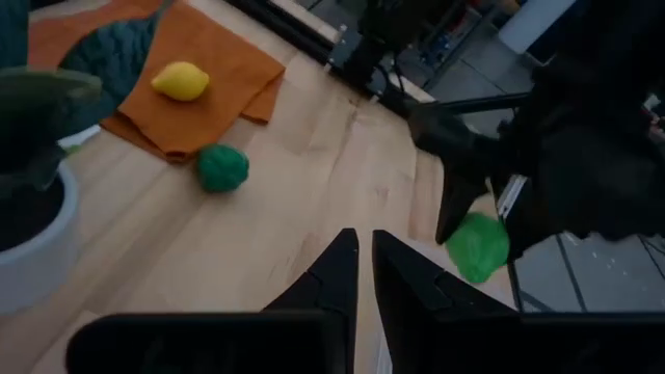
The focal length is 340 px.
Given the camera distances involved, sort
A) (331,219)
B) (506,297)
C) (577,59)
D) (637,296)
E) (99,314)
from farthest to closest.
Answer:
(637,296)
(506,297)
(331,219)
(99,314)
(577,59)

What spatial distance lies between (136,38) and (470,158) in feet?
0.645

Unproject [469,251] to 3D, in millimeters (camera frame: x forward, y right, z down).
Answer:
(248, 99, 45)

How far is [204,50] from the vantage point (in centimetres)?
46.5

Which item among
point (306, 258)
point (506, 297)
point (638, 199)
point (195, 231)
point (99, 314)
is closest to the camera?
point (638, 199)

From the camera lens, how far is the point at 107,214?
0.285m

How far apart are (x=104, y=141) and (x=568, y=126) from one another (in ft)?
1.255

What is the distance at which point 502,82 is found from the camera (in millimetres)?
4139

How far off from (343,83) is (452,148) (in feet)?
1.524

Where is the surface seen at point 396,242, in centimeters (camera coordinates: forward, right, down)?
(9.4, 1.7, 1.4)

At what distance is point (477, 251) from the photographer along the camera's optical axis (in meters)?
0.247

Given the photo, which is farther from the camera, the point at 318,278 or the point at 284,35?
the point at 284,35

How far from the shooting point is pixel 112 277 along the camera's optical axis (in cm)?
25.9

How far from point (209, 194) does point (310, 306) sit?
1.025 ft

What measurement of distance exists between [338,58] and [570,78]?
0.499 m

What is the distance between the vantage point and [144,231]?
0.292 metres

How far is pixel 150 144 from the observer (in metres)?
0.344

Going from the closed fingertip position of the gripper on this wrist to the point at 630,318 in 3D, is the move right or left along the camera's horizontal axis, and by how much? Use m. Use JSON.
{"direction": "right", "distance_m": 0.020}

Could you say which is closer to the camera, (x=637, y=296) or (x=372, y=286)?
(x=372, y=286)

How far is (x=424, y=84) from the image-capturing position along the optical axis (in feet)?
9.092

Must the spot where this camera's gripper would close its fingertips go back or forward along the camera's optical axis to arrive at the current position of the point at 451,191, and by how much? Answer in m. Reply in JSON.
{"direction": "forward", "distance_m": 0.137}

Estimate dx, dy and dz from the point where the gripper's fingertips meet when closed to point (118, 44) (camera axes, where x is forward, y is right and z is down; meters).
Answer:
(0.047, -0.112, -0.088)

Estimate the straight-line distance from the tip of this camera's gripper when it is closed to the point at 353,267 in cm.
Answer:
3.2

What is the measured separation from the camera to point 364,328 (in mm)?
343

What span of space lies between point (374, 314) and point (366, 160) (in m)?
0.244

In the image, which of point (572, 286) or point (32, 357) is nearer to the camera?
point (32, 357)

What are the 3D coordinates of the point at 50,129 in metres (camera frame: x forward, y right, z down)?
(0.146, -0.125, -0.027)
